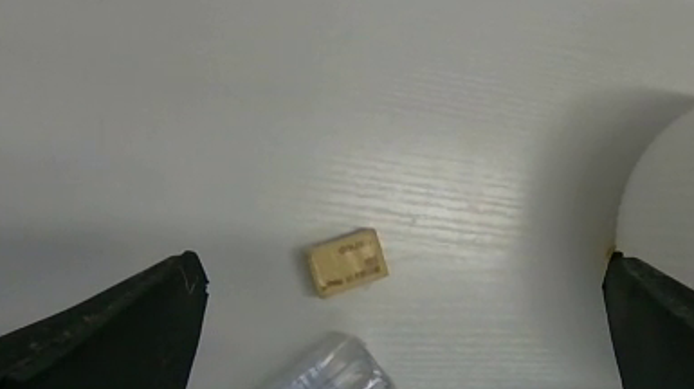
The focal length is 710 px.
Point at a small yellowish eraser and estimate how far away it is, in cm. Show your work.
Location: (345, 263)
Edge pixels: (312, 274), (380, 251)
Span in pixels = √((380 - 312)² + (274 - 251)²) = 72 px
Actual span ≈ 3.1 cm
Distance = focal length × actual span / span in pixels = 710 × 3.1 / 72 = 30.6 cm
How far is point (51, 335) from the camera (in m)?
0.099
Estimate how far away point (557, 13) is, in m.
0.351
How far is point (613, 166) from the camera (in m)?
0.356
